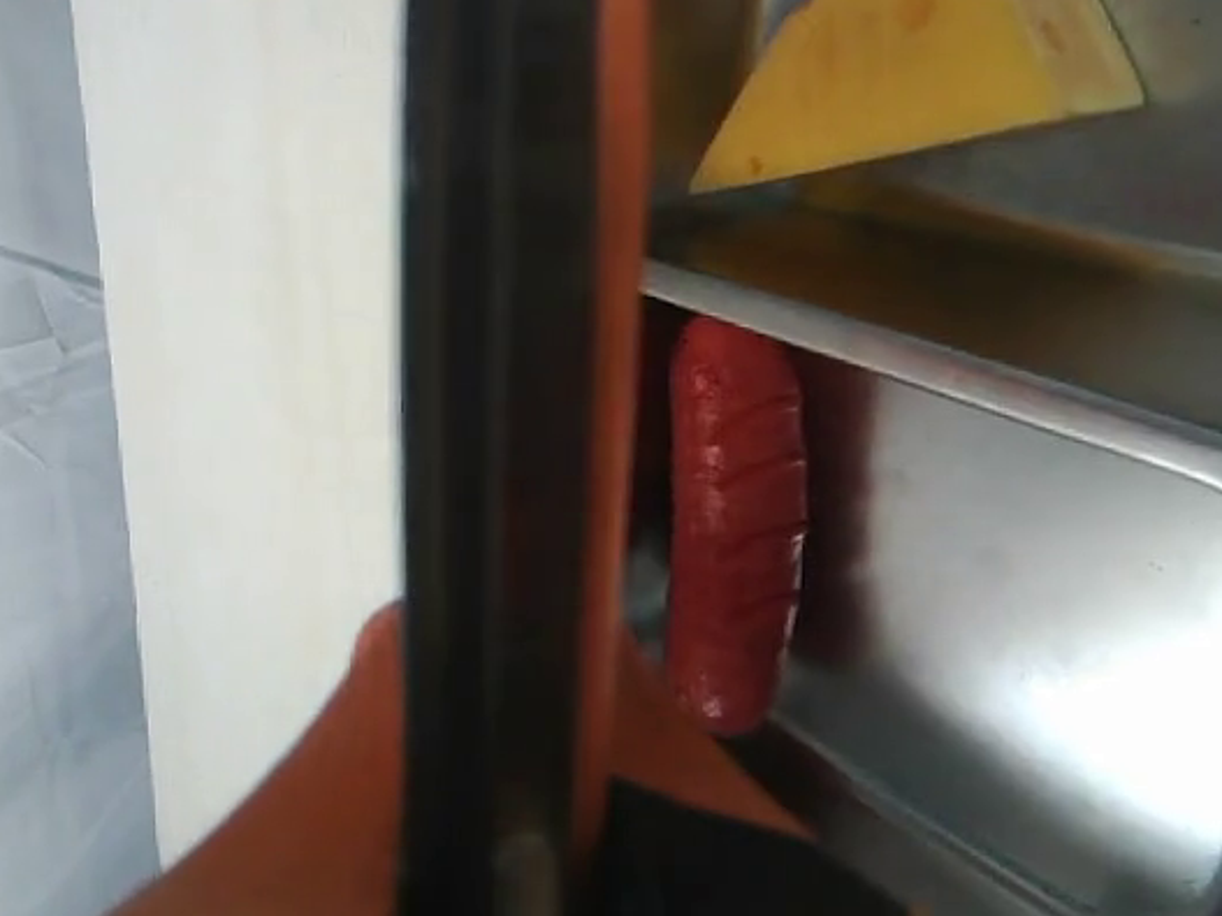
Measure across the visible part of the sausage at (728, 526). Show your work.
True span ≈ 2.6 cm
Opposite edges: (673, 525), (805, 528)
Span in the image = √((805 − 673)² + (528 − 525)²) = 132 px
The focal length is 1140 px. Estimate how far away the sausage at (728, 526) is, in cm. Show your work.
Distance from the camera = focal length × true span ÷ span in the image = 1140 × 2.6 ÷ 132 = 22.5 cm
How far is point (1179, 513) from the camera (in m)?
0.19
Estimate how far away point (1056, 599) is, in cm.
21.1
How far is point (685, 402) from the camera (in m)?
0.23
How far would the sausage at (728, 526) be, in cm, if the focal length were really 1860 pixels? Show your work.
Distance from the camera = focal length × true span ÷ span in the image = 1860 × 2.6 ÷ 132 = 36.6 cm
